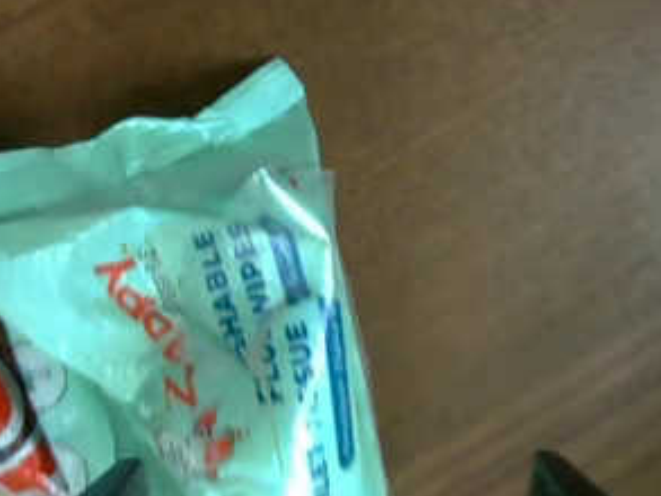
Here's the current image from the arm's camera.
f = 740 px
Q1. Where along the depth axis is the surface at (111, 339), counting from the camera?
A1. 124 millimetres

Q2. What's the distance between the surface at (535, 219) and the surface at (111, 339)?
A2. 102 millimetres

Q3. Could you work out the distance between the surface at (208, 334) and the surface at (16, 197)?
A3. 40 millimetres

